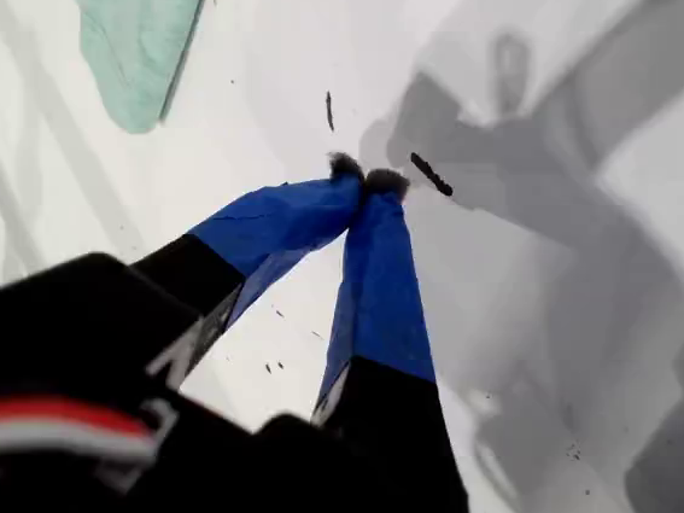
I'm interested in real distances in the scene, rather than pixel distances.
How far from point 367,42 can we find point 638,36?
0.08 metres

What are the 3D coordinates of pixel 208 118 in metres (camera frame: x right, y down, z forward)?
(-0.058, -0.060, 0.257)

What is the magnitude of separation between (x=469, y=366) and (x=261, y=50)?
0.451ft

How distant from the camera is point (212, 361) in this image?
1.027 ft

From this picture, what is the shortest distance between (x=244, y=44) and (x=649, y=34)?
14.6 cm

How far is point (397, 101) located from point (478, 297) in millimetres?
67

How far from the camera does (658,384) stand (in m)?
0.15

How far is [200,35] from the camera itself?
0.801ft

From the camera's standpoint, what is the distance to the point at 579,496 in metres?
0.18

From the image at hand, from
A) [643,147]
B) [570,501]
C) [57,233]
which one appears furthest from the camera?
[57,233]

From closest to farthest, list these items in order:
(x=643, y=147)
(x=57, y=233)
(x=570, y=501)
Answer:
(x=643, y=147), (x=570, y=501), (x=57, y=233)

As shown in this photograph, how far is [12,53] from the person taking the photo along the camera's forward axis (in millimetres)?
377

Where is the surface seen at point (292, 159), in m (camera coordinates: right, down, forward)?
(-0.019, -0.037, 0.227)

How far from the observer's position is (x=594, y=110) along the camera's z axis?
0.479 feet

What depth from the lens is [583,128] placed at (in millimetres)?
149

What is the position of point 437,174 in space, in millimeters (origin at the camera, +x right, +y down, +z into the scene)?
(30, -26, 183)

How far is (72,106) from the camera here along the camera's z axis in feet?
1.12

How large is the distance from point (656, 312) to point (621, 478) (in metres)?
0.05

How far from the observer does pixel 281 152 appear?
0.23 m

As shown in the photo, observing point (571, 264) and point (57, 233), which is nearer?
point (571, 264)

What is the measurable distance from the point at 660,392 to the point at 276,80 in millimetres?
162

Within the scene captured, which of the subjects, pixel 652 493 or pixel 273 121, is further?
pixel 273 121

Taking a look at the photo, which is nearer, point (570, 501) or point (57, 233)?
point (570, 501)
